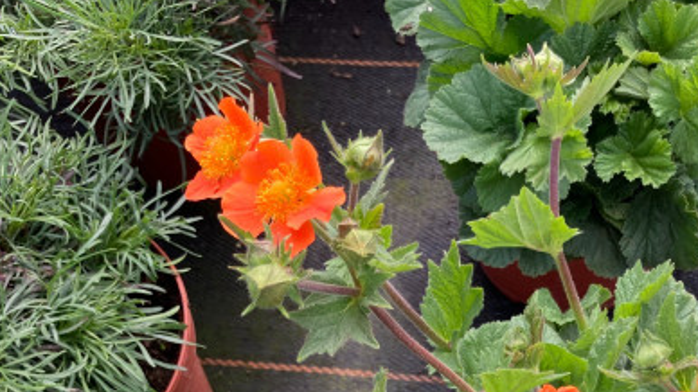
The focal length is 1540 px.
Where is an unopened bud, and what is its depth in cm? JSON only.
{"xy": [535, 72], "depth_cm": 45.2}
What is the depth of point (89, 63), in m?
0.617
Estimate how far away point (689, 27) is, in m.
0.571
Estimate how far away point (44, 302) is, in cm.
56.0
